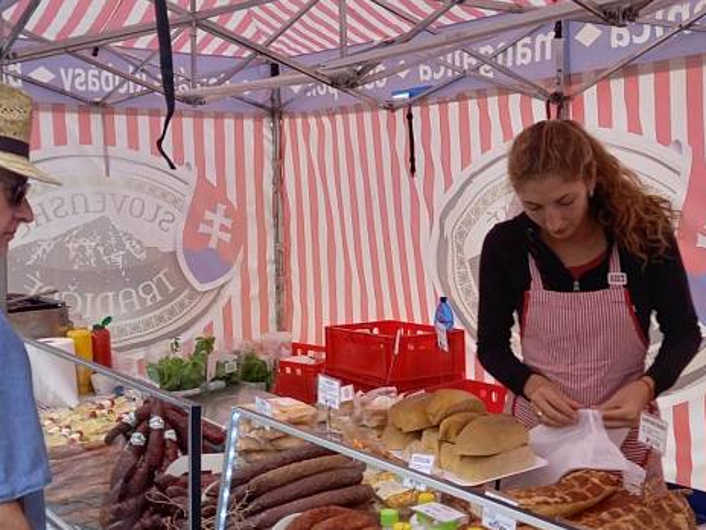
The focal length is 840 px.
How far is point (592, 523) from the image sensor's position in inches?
83.4

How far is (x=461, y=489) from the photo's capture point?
1.72m

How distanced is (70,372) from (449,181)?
12.2 feet

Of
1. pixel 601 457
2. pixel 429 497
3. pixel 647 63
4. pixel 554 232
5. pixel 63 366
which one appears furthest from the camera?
pixel 647 63

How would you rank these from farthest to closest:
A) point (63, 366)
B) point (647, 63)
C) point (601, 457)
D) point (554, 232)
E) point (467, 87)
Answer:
point (467, 87)
point (647, 63)
point (63, 366)
point (554, 232)
point (601, 457)

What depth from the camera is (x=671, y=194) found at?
17.7 feet

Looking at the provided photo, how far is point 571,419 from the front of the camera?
3.16m

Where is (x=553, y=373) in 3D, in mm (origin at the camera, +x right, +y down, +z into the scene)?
(856, 466, 3574)

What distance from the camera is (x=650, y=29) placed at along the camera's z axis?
533cm

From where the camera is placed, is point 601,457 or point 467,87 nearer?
point 601,457

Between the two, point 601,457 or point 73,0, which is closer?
point 601,457

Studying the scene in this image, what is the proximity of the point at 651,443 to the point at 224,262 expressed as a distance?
5.84 metres

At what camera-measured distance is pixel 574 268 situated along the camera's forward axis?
3.45m

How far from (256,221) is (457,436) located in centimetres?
574

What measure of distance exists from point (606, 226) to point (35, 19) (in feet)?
17.4

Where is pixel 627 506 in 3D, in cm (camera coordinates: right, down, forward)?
(74, 65, 224)

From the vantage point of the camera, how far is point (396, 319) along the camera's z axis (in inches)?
295

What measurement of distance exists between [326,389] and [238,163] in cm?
540

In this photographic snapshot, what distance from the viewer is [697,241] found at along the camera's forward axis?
522 cm

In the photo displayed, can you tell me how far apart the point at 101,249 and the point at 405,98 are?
3.07 metres

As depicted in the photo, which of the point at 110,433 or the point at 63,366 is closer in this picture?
the point at 110,433

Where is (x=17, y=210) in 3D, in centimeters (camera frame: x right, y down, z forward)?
(-80, -13, 200)

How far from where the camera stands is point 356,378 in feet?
17.0
